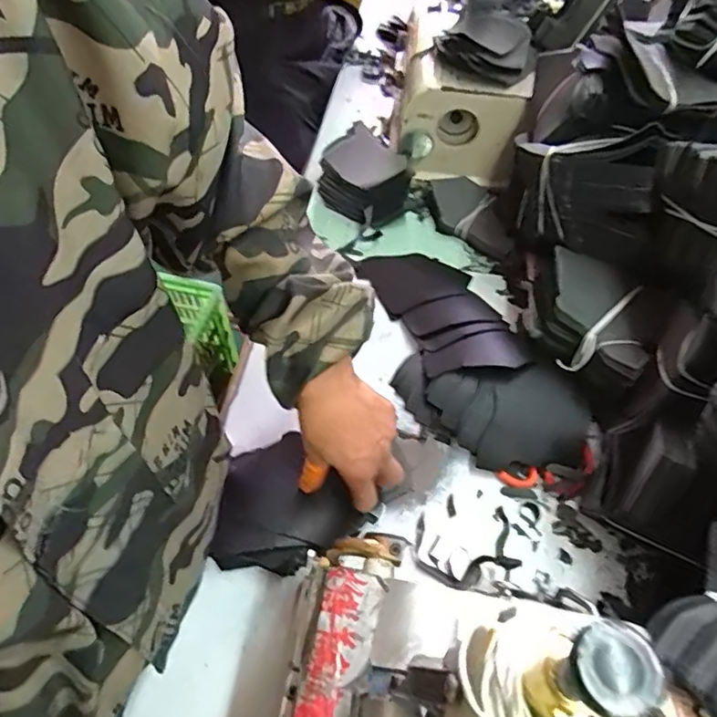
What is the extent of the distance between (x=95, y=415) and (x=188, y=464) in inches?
4.38

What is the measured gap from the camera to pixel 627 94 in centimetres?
56.2

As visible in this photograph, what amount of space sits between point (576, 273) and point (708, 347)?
0.16 meters

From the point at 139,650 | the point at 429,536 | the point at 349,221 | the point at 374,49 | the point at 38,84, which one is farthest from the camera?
the point at 374,49

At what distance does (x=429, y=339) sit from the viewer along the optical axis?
2.100 ft

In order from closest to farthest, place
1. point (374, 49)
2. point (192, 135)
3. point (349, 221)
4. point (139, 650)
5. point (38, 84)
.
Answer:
point (38, 84)
point (192, 135)
point (139, 650)
point (349, 221)
point (374, 49)

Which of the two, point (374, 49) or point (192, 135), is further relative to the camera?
point (374, 49)

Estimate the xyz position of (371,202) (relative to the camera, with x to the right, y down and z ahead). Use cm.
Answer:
(1.8, -21.0, 74.3)

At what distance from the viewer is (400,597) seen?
362 millimetres

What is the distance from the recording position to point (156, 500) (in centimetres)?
37.0

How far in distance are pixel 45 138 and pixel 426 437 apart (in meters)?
0.44

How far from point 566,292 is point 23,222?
1.580ft

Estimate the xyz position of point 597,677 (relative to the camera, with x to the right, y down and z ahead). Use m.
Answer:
(0.059, 0.079, 0.137)

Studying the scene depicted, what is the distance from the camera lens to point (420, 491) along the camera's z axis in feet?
1.82

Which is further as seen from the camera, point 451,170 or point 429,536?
point 451,170

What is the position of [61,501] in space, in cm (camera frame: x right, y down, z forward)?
(-15.6, 7.5, 29.1)

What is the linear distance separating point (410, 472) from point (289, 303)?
25.2 cm

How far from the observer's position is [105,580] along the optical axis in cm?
33.4

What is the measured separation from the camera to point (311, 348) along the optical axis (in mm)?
410

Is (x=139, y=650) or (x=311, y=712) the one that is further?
(x=139, y=650)

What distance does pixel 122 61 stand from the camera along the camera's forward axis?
271 mm

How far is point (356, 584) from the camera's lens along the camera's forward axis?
14.48 inches

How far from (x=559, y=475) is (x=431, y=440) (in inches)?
5.19
